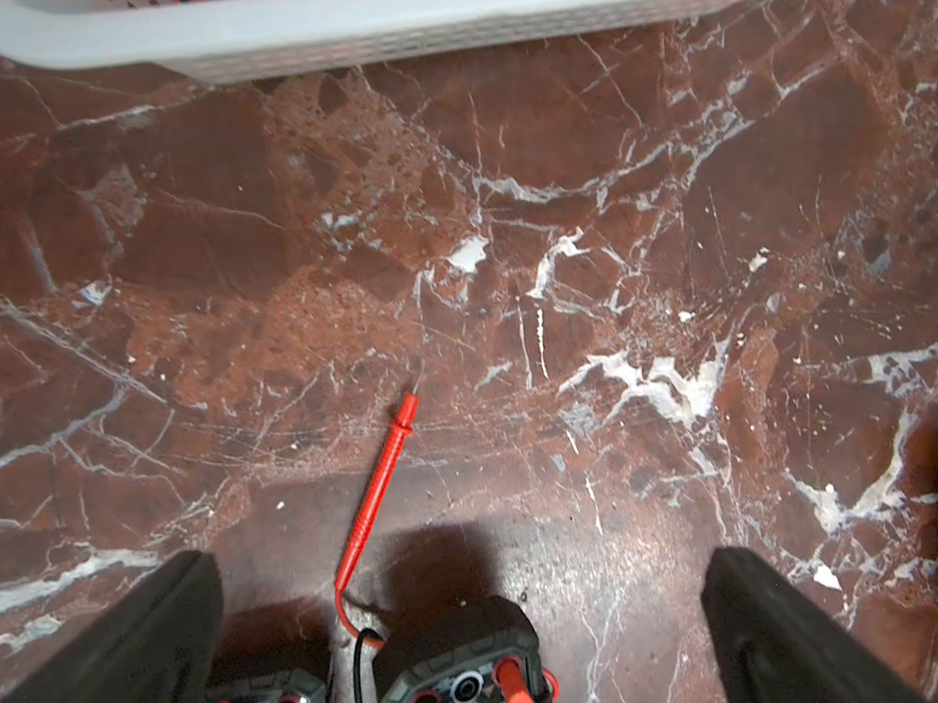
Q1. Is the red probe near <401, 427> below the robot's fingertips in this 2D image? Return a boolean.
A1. False

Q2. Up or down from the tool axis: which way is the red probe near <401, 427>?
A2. Down

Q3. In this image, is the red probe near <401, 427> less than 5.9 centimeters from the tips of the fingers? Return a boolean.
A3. False

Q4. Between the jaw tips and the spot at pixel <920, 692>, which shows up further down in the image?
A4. The spot at pixel <920, 692>

